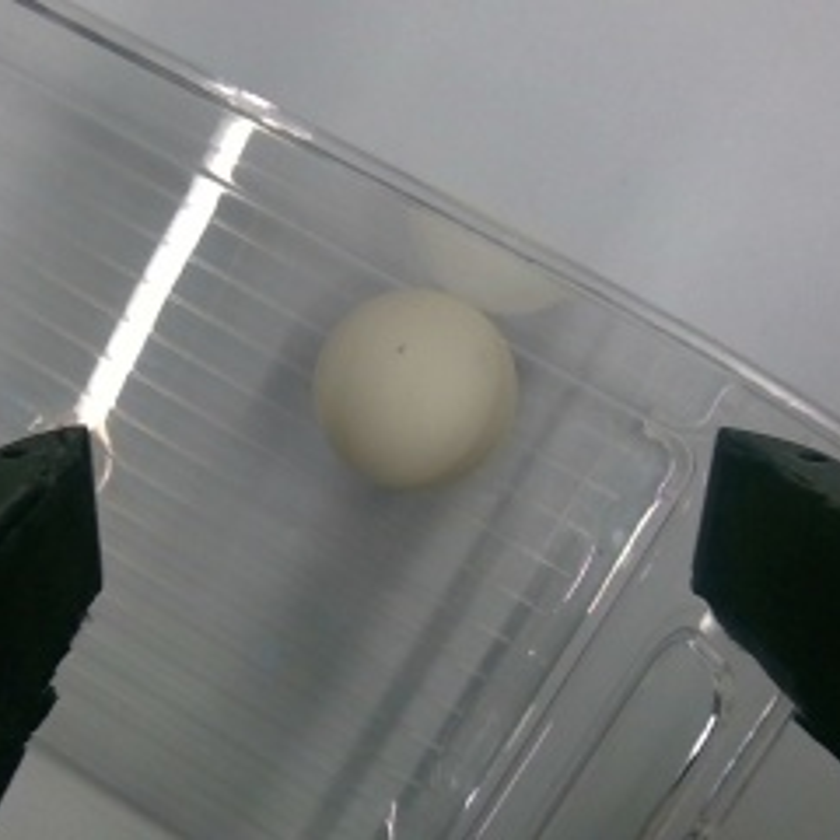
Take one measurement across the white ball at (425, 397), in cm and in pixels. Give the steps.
Real size ~ 3.6 cm
Edge pixels: (346, 318), (482, 454)
Size in pixels = sqrt((482 - 346)**2 + (454 - 318)**2) = 192 px
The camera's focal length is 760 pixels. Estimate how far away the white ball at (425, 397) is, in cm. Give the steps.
Depth = focal length * real size / size in pixels = 760 * 3.6 / 192 = 14.2 cm
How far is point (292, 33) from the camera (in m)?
0.173
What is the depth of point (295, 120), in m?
0.175
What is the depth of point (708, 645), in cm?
17.2
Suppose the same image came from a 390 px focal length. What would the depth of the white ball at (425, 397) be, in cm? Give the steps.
Depth = focal length * real size / size in pixels = 390 * 3.6 / 192 = 7.3 cm
